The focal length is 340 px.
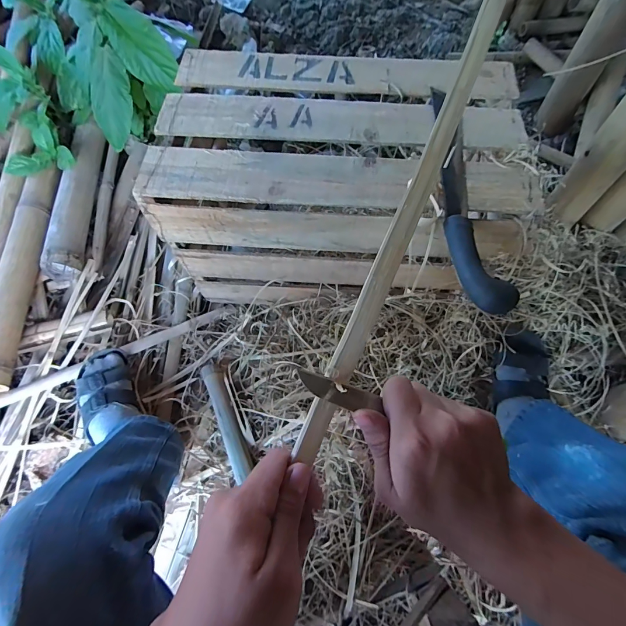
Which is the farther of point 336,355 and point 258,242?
point 258,242

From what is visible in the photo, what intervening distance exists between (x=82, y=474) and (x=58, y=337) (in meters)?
0.488

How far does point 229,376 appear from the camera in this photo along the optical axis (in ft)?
2.440

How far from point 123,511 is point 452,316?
595mm

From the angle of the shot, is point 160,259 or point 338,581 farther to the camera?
point 160,259

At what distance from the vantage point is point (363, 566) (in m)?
0.575

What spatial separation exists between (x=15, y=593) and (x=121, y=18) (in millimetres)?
1003

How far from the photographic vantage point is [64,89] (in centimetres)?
91.3

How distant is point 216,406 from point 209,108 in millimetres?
553

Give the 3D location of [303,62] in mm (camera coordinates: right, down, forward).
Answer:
(-16, -445, 602)

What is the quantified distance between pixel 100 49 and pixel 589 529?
1173mm

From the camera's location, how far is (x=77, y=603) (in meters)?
0.257

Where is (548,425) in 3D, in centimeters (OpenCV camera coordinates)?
(33.3, 15.9, 48.1)

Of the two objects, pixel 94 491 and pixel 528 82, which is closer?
pixel 94 491

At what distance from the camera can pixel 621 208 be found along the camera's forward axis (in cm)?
73.1

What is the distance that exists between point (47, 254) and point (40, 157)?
0.285 metres

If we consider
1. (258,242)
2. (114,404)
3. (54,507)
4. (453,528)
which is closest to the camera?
(453,528)

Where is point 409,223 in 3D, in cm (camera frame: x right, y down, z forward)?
(7.2, -6.7, 25.5)

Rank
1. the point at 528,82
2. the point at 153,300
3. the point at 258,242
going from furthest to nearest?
the point at 528,82 → the point at 153,300 → the point at 258,242

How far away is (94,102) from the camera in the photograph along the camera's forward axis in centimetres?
83.6

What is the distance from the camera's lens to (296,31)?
123.8 centimetres

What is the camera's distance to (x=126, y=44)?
760 millimetres

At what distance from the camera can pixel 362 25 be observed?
1.223 metres
